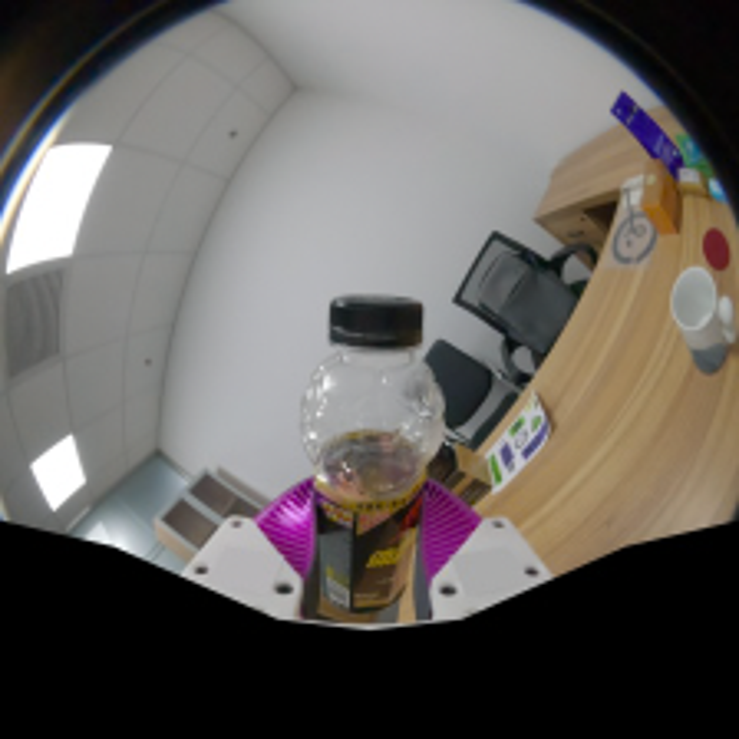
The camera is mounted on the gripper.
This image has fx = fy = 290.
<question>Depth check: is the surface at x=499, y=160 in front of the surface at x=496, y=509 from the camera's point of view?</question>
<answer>nope</answer>
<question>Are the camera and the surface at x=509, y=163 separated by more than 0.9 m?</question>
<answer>yep</answer>
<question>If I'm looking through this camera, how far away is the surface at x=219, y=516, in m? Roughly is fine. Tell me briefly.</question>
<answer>Somewhere near 1.9 m.</answer>
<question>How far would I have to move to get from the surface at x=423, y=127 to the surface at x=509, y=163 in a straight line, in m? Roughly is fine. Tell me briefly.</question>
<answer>Roughly 0.6 m.</answer>
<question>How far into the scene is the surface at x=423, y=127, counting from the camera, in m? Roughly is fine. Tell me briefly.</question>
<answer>Roughly 1.3 m.</answer>
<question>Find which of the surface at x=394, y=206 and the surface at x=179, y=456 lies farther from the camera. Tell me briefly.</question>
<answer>Farther: the surface at x=179, y=456</answer>
